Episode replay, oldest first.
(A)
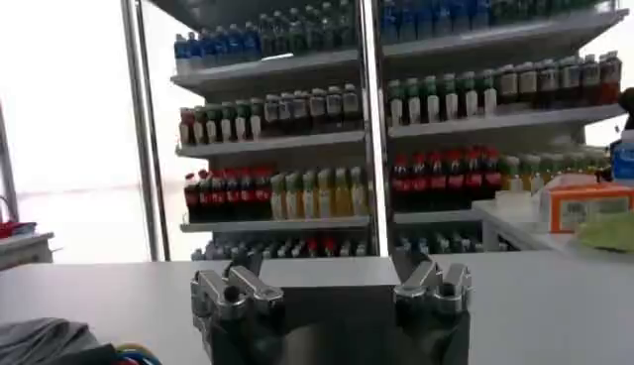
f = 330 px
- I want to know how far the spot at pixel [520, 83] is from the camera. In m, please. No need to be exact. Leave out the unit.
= 1.3
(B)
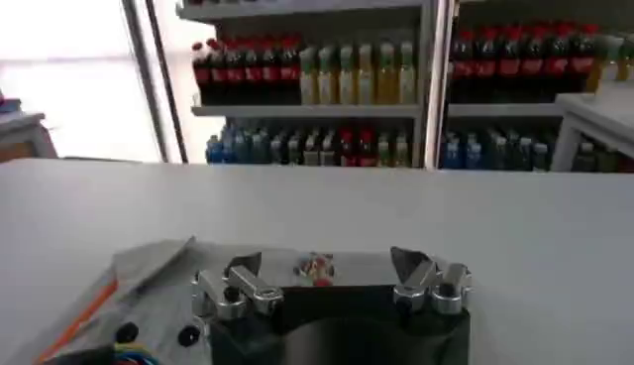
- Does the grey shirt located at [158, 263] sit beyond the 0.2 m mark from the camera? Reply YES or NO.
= YES
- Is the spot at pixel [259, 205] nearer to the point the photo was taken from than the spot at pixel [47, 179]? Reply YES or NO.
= YES
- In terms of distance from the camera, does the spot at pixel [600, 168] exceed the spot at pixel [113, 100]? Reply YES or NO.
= NO
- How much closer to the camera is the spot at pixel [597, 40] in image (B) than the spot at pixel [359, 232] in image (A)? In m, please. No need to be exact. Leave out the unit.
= 0.6
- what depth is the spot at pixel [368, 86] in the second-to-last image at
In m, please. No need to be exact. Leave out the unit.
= 1.2
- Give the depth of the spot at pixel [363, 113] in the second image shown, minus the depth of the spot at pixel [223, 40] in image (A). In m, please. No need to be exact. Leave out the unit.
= -0.3
